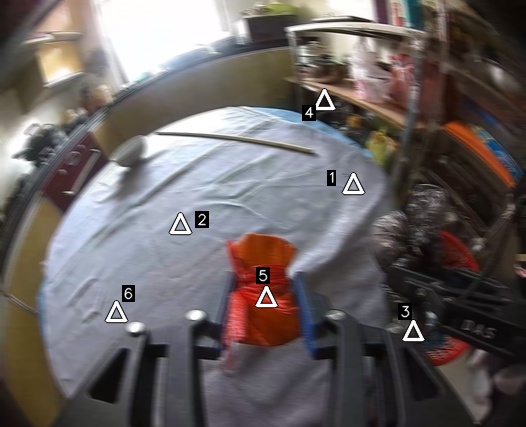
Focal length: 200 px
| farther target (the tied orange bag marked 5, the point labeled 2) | the point labeled 2 |
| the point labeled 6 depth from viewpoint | 0.22 m |
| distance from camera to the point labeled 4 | 1.00 m |
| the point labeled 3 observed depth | 0.10 m |
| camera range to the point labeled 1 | 0.29 m |
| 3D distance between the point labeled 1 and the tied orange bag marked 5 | 0.25 m |
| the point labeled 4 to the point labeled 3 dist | 1.26 m |
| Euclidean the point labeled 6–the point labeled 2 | 0.18 m |
